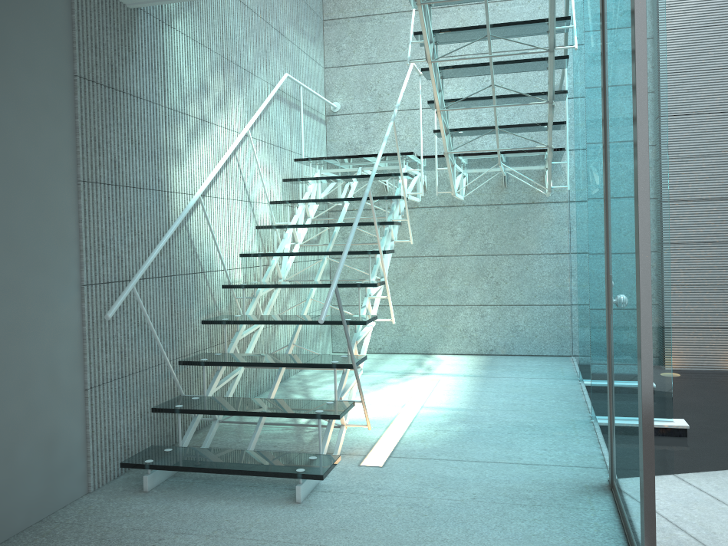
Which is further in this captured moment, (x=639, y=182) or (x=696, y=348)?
(x=696, y=348)

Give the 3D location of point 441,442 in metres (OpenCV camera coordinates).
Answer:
(0.36, 0.79, 3.20)

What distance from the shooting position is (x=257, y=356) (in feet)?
10.4

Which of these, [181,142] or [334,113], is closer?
[181,142]

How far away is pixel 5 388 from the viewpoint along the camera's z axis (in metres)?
2.26

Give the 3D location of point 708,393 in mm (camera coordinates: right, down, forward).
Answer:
(2147, 752, 4267)

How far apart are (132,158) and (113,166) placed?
16 cm

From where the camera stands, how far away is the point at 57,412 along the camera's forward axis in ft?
8.20

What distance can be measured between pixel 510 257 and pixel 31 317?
3856mm

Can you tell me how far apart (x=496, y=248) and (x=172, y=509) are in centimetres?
361

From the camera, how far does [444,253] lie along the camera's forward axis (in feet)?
18.2

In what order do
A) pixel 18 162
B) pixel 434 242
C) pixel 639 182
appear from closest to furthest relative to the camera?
pixel 639 182
pixel 18 162
pixel 434 242

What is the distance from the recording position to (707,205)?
16.1ft

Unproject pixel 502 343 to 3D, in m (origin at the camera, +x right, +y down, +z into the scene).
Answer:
(1.11, 0.56, 5.48)

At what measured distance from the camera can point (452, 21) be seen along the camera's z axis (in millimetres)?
5436

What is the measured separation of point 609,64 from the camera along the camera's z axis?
7.67 ft

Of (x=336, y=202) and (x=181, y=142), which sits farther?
(x=336, y=202)

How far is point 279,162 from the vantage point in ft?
15.3

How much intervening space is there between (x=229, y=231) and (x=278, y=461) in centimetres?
164

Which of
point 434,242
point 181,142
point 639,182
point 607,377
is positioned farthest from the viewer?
point 434,242

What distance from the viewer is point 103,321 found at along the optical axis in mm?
2745

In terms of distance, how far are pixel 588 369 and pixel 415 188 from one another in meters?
2.41

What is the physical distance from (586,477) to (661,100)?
6.21ft
